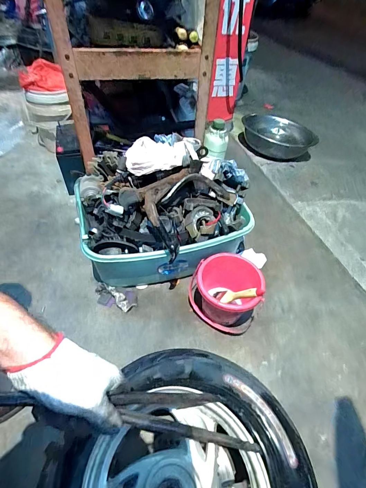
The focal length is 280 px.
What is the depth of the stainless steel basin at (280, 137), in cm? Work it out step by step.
Opposite edges: (241, 120), (318, 142)
True size ≈ 37.2 cm
Apparent size = √((318 − 241)² + (142 − 120)²) = 80 px
Distance from the camera = focal length × true size / apparent size = 280 × 37.2 / 80 = 130.2 cm
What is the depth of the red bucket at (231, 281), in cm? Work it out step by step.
Opposite edges: (244, 258), (208, 325)
True size ≈ 18.2 cm
Apparent size = √((244 − 208)² + (325 − 258)²) = 76 px
Distance from the camera = focal length × true size / apparent size = 280 × 18.2 / 76 = 67.1 cm
